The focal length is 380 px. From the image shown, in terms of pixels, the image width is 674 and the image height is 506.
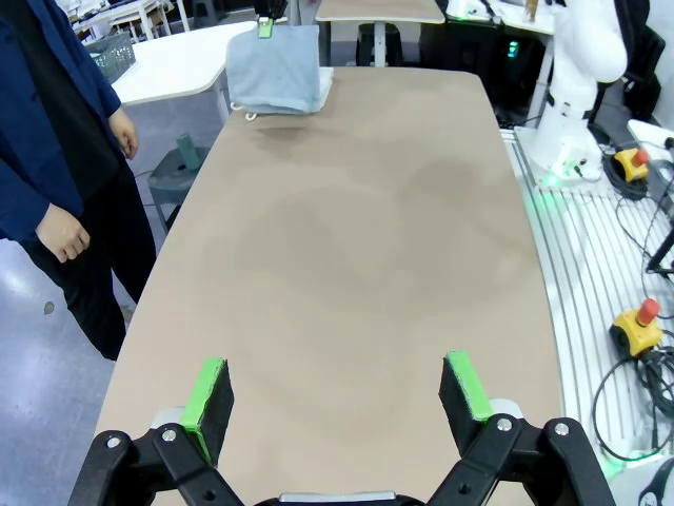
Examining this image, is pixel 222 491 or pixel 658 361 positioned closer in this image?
pixel 222 491

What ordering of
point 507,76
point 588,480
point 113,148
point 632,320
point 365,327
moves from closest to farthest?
1. point 588,480
2. point 365,327
3. point 632,320
4. point 113,148
5. point 507,76

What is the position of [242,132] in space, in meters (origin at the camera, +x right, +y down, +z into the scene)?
(-0.199, -0.274, 0.772)

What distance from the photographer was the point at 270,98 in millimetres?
687

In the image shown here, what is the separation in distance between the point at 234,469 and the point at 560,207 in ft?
2.71

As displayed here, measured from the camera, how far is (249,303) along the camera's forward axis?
51.9 cm

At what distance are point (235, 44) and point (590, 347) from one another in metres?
0.87

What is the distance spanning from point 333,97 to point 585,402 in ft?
2.66

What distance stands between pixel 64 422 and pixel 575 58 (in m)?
2.09

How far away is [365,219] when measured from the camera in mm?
596

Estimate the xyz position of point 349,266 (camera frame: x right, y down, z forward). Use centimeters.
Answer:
(1.9, 0.8, 54.4)

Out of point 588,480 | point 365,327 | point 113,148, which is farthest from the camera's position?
point 113,148

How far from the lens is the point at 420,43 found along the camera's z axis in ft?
7.98

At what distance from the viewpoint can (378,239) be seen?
1.867 feet

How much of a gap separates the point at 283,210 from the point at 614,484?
0.71 metres

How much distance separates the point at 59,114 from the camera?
566 millimetres

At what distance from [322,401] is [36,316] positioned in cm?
194.1

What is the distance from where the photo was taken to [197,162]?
4.772 ft

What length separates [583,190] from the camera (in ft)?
2.58

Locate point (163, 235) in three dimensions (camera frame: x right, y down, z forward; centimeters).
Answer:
(-88.4, -12.7, 183.2)

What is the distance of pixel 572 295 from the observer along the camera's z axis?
63.7 cm

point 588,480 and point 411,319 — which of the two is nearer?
point 588,480

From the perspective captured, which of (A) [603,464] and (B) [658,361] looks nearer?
(A) [603,464]
